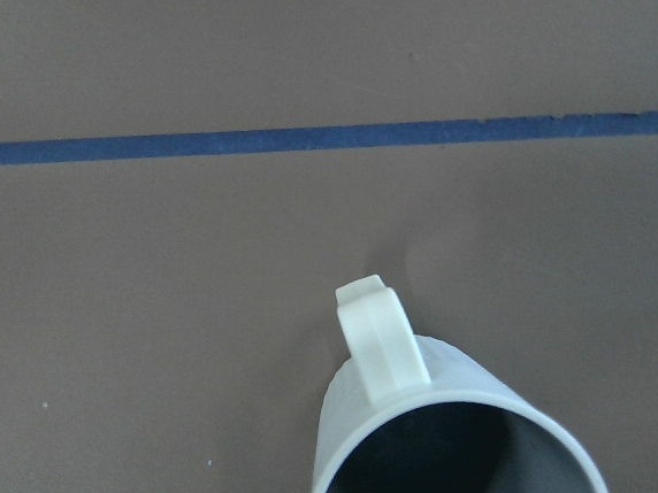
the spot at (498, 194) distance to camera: 235 mm.
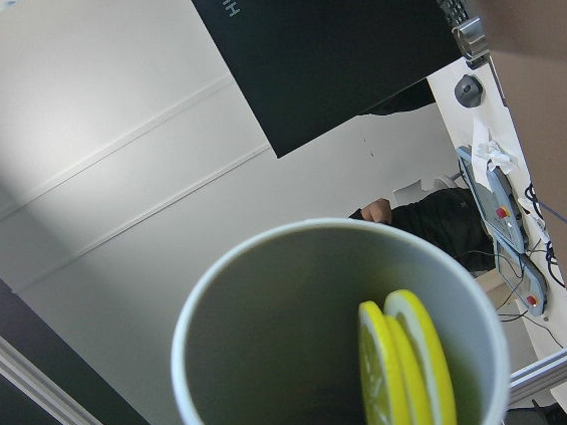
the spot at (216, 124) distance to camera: 2665 mm.
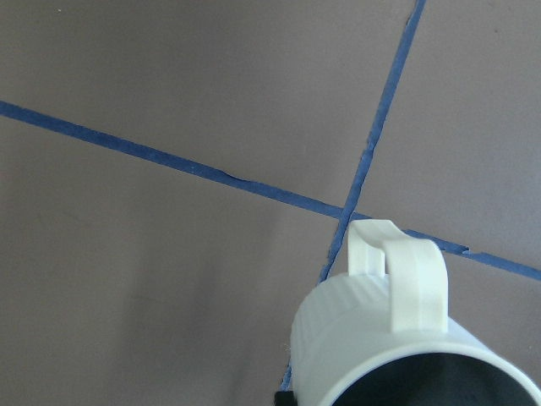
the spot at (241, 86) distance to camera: 304 mm.
